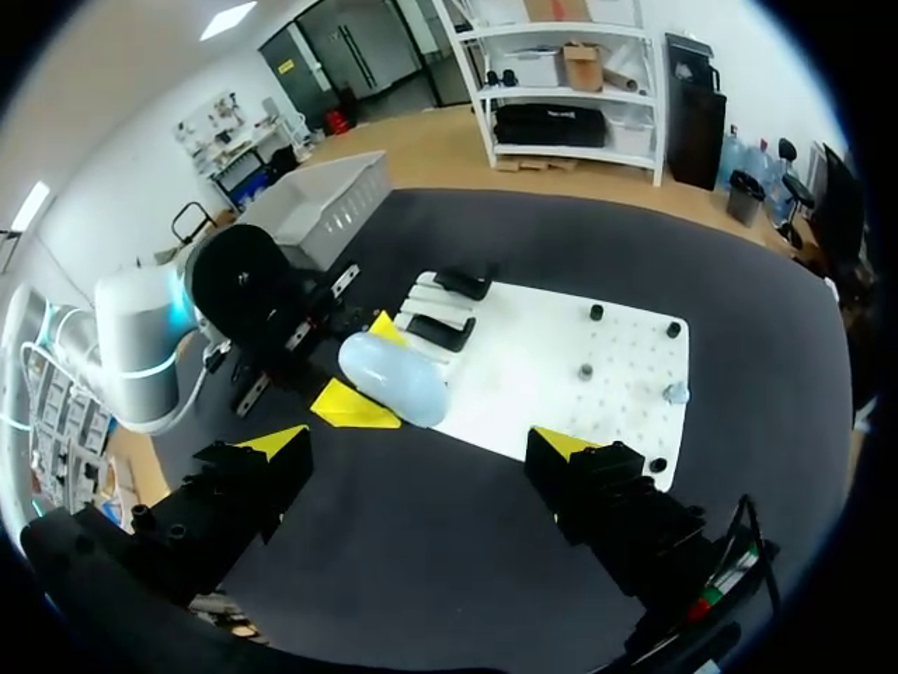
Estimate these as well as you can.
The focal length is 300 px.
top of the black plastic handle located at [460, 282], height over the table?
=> It reaches 28 millimetres.
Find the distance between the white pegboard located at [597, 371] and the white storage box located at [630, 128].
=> I get 1827 millimetres.
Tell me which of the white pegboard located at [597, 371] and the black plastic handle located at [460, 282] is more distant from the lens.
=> I think the black plastic handle.
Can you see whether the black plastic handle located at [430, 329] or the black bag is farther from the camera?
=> That's the black bag.
